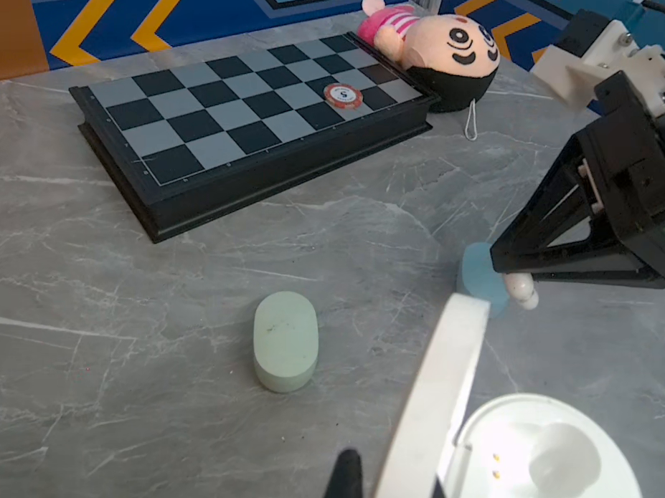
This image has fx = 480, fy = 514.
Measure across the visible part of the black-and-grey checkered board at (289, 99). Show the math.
Physical span ≈ 28.2 cm
Edge pixels: (123, 136), (398, 76)
Span in the image = √((398 − 123)² + (136 − 76)²) = 281 px
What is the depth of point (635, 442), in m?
0.327
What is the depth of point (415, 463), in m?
0.074
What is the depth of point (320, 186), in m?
0.446
